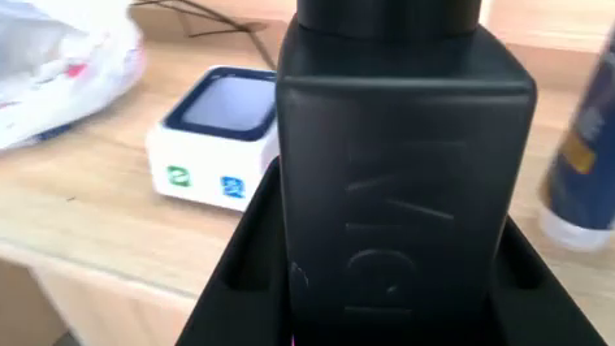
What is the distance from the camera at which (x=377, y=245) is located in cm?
6.8

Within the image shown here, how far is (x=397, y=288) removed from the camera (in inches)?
2.86

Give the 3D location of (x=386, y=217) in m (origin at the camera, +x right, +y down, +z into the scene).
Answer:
(0.012, 0.007, 0.065)

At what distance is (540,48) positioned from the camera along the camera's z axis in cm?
55.7

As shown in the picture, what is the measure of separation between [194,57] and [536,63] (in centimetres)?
44.5

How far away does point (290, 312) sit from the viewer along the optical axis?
0.08 metres

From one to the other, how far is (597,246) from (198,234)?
279 millimetres

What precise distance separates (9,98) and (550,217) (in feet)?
1.87

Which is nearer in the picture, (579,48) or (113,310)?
(113,310)

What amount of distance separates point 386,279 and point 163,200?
311 millimetres

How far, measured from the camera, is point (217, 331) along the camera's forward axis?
0.07 metres

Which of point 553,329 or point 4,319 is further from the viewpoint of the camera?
point 4,319

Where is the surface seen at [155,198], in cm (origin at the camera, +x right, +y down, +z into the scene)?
(-12.4, 2.1, 35.8)

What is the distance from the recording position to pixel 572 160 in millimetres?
237

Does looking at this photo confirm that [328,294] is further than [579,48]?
No

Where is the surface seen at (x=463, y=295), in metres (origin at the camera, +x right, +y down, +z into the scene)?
(0.027, 0.022, 0.073)

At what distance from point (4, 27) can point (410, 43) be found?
0.65 meters

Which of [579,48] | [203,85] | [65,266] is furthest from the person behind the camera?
[579,48]

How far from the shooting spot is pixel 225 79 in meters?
0.37

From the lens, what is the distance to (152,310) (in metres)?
0.29

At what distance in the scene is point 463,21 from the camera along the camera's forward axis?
6.4cm

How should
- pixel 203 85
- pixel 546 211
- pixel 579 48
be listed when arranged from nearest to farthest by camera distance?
pixel 546 211, pixel 203 85, pixel 579 48
